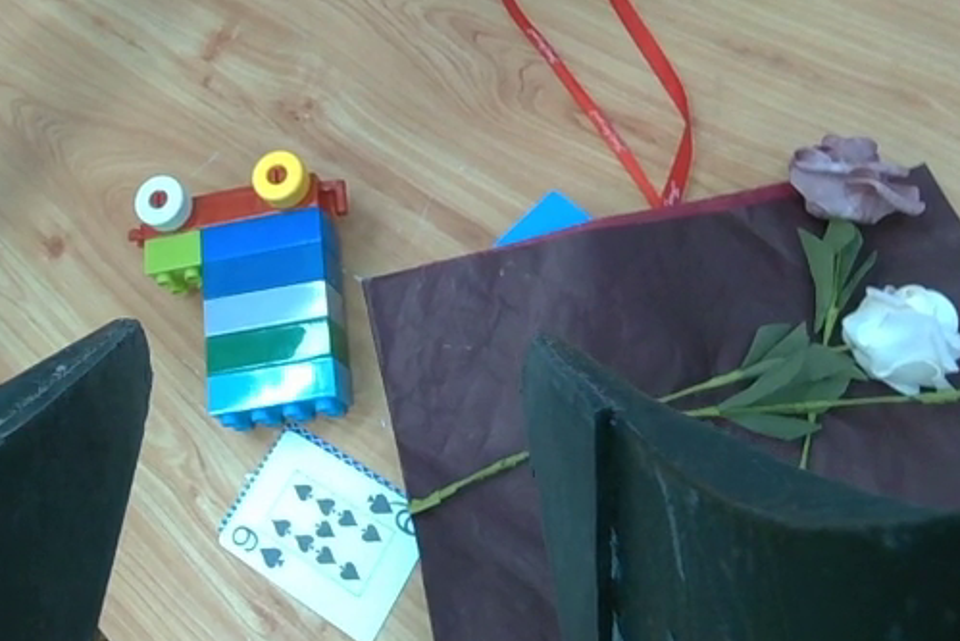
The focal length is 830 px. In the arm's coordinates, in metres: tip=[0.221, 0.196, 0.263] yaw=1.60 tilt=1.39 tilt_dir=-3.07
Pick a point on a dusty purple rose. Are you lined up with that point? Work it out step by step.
Dusty purple rose: pixel (851, 187)
Spot straight below the gripper: (485, 550)
Gap right in the image ≈ 0.174 m
Gap up in the image ≈ 0.140 m
Image right, in the arm's axes = (cos(yaw), sin(yaw)) = (cos(1.60), sin(1.60)) = (-0.029, 1.000)
Image up, in the arm's axes = (-sin(yaw), cos(yaw)) = (-1.000, -0.029)
Move = gap right × image right + gap up × image up = 0.174 × (-0.029, 1.000) + 0.140 × (-1.000, -0.029) = (-0.145, 0.170) m
Target = tip + move = (0.221, 0.196) + (-0.145, 0.170) = (0.076, 0.366) m
Length of the move = √((-0.145)² + 0.170²) = 0.223 m
Lined up (within 0.02 m)? 0.223 ≥ 0.02, so no
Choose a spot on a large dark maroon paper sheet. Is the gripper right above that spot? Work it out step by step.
Large dark maroon paper sheet: pixel (653, 285)
Spot straight below the gripper: (485, 550)
Gap right in the image ≈ 0.085 m
Gap up in the image ≈ 0.110 m
Image right, in the arm's axes = (cos(yaw), sin(yaw)) = (cos(1.60), sin(1.60)) = (-0.029, 1.000)
Image up, in the arm's axes = (-sin(yaw), cos(yaw)) = (-1.000, -0.029)
Move = gap right × image right + gap up × image up = 0.085 × (-0.029, 1.000) + 0.110 × (-1.000, -0.029) = (-0.112, 0.082) m
Target = tip + move = (0.221, 0.196) + (-0.112, 0.082) = (0.109, 0.278) m
Length of the move = √((-0.112)² + 0.082²) = 0.139 m
Lined up (within 0.02 m)? 0.139 ≥ 0.02, so no
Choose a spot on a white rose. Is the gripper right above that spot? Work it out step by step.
White rose: pixel (903, 337)
Spot straight below the gripper: (485, 550)
Gap right in the image ≈ 0.175 m
Gap up in the image ≈ 0.070 m
Image right, in the arm's axes = (cos(yaw), sin(yaw)) = (cos(1.60), sin(1.60)) = (-0.029, 1.000)
Image up, in the arm's axes = (-sin(yaw), cos(yaw)) = (-1.000, -0.029)
Move = gap right × image right + gap up × image up = 0.175 × (-0.029, 1.000) + 0.070 × (-1.000, -0.029) = (-0.075, 0.173) m
Target = tip + move = (0.221, 0.196) + (-0.075, 0.173) = (0.146, 0.369) m
Length of the move = √((-0.075)² + 0.173²) = 0.189 m
Lined up (within 0.02 m)? 0.189 ≥ 0.02, so no
